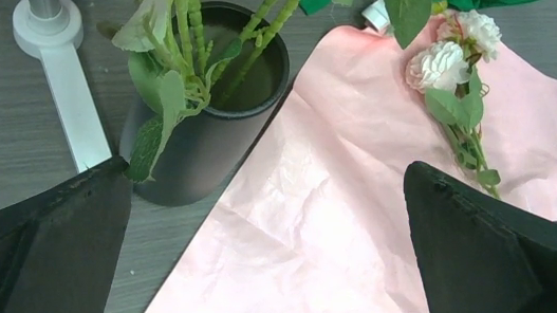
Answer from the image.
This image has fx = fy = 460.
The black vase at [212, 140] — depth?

26.0 centimeters

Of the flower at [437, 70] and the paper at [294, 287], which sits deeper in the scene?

the flower

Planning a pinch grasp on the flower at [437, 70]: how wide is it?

7.0 centimeters

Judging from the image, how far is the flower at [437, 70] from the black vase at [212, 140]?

34.2 centimeters

